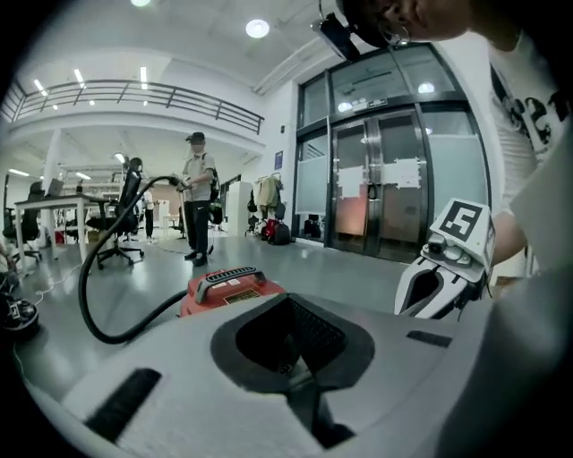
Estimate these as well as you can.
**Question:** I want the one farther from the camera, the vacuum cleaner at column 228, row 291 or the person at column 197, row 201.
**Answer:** The more distant is the person.

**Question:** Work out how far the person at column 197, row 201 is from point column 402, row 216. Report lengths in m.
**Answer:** It comes to 2.81 metres.

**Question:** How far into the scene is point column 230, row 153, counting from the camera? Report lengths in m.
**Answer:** Roughly 3.62 metres.

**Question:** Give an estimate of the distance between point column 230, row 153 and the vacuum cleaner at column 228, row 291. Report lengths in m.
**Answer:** Approximately 4.44 metres.

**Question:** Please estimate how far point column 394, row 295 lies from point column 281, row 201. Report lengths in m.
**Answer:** The distance is about 2.38 metres.

